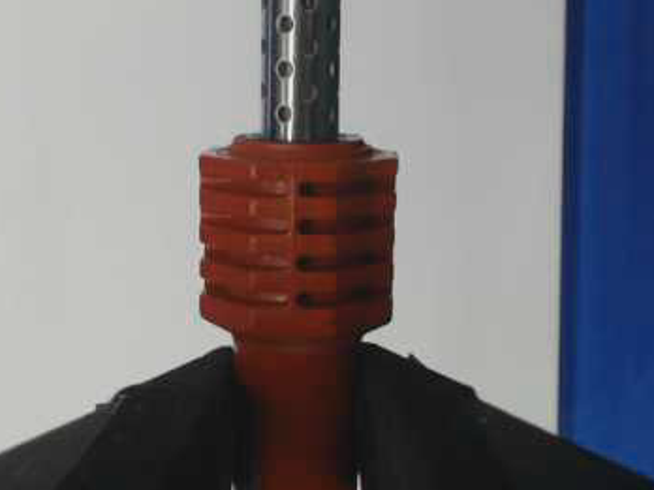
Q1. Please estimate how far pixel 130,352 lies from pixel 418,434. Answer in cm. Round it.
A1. 21 cm

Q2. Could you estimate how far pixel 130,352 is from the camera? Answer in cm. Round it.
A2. 31 cm

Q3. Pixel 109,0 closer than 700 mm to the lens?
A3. Yes

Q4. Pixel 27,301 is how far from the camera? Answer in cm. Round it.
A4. 30 cm

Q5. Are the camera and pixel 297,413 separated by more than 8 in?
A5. No

